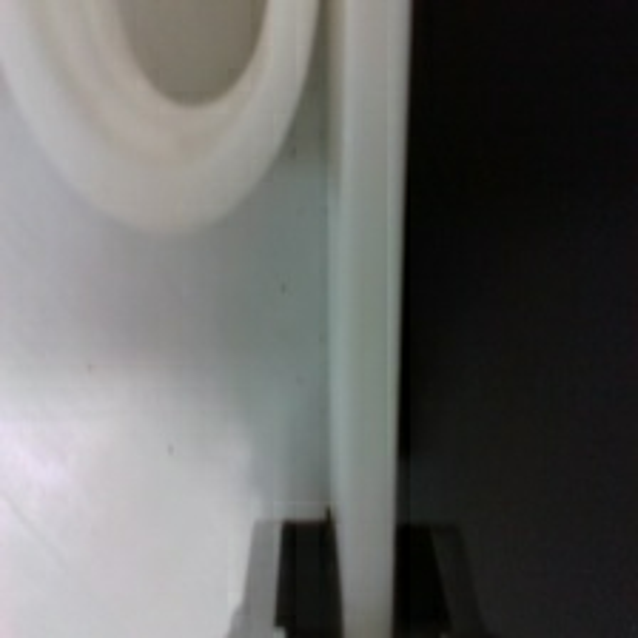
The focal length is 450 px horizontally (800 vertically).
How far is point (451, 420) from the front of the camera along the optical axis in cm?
11.1

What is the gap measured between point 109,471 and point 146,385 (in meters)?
0.013

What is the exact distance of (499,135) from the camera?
0.323 ft

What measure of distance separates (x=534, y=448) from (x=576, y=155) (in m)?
0.042

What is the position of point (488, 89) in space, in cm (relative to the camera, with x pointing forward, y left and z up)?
(9.7, -3.5, 2.7)

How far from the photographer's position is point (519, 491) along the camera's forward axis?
0.385 ft

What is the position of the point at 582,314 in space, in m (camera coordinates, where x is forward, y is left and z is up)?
(0.108, -0.062, 0.000)

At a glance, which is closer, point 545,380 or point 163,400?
point 163,400

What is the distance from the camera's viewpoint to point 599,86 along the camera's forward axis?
9.8 centimetres

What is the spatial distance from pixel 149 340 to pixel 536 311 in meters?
0.086

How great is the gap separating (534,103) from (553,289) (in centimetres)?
2.5

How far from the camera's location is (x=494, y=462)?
115 millimetres

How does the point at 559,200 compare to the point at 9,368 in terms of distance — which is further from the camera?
the point at 559,200

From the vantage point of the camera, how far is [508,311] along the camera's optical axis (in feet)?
0.351

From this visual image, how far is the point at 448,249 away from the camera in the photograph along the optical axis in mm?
103

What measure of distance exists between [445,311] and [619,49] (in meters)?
0.048

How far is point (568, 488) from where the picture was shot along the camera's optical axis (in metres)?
0.118

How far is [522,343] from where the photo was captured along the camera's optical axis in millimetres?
109

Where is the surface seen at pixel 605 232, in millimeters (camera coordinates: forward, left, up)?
(105, -65, 11)

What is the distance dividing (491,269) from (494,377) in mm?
16
